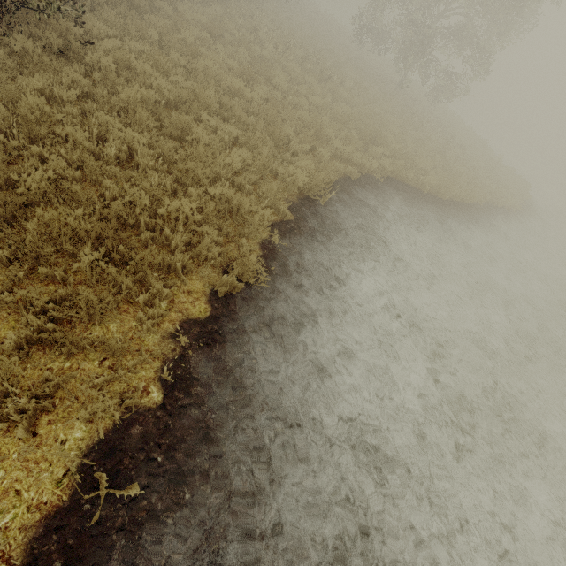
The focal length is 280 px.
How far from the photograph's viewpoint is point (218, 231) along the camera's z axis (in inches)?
220

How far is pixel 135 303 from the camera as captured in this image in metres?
4.05

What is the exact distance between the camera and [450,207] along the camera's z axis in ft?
42.2

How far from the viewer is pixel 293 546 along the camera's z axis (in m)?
3.30

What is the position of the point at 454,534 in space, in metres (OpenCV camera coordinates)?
(2.58, 3.80, 4.27)

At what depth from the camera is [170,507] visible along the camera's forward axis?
2.99m

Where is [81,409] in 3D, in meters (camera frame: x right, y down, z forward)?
(-2.21, 1.39, 3.12)

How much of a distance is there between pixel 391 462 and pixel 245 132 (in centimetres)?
838

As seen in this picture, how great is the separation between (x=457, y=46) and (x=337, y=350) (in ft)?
83.9

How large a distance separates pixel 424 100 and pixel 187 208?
2988 cm

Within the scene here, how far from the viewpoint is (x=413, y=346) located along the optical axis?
20.9 ft

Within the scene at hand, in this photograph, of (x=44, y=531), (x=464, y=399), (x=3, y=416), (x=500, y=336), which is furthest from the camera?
(x=500, y=336)

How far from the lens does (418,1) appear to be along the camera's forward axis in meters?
19.2

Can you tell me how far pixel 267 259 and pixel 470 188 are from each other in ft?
47.8

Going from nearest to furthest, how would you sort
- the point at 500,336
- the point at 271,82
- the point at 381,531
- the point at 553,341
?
the point at 381,531, the point at 500,336, the point at 553,341, the point at 271,82

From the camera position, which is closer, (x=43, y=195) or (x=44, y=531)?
(x=44, y=531)

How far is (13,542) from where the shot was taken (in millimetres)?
2406

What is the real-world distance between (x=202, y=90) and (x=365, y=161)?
6.05 metres

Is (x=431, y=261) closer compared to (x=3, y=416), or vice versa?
(x=3, y=416)

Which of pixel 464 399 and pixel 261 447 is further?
pixel 464 399

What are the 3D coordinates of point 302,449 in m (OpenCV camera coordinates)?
(0.28, 2.35, 3.98)

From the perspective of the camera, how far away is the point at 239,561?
302 centimetres

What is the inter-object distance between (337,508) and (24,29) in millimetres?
10945
